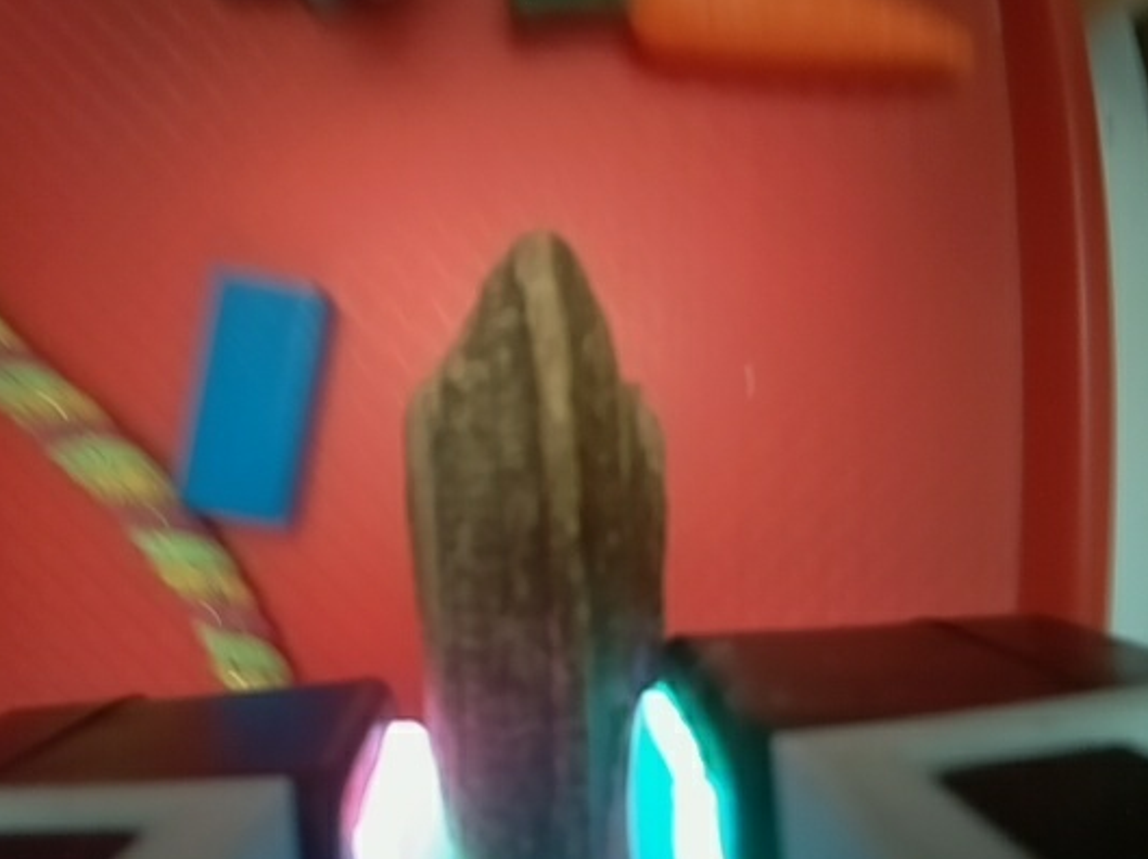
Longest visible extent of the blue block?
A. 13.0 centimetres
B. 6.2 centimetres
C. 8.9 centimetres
B
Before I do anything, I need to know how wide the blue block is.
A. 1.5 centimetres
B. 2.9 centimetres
B
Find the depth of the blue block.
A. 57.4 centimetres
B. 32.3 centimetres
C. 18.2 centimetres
C
